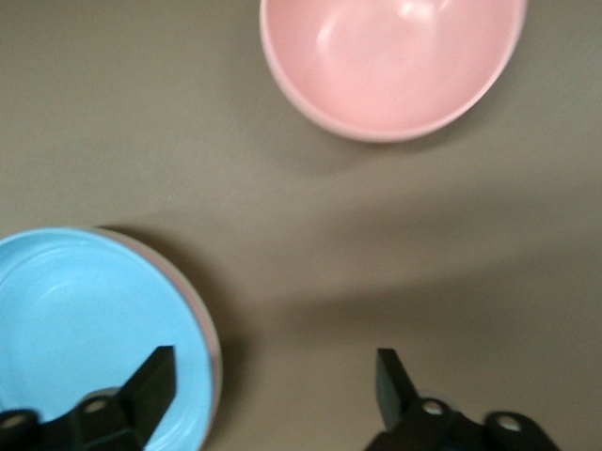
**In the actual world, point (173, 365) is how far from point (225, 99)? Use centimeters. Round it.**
Approx. 18 centimeters

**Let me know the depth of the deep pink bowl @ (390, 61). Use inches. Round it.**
Approx. 9 inches

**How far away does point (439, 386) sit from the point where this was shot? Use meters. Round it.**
Approx. 0.27 meters

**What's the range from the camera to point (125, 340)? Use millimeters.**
Approx. 260 millimeters

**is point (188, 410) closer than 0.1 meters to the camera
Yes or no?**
No

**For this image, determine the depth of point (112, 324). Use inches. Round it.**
Approx. 10 inches

